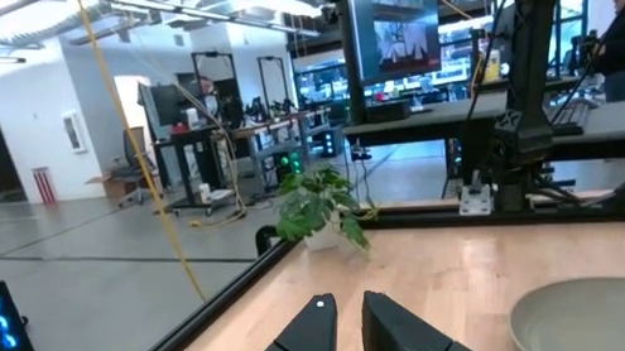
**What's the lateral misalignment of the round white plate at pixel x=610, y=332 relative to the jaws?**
Just about 266 mm to the right.

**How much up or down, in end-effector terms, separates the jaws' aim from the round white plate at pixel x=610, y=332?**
A correction of 157 mm down.

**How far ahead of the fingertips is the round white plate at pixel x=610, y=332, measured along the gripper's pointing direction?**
The round white plate at pixel x=610, y=332 is 219 mm ahead.

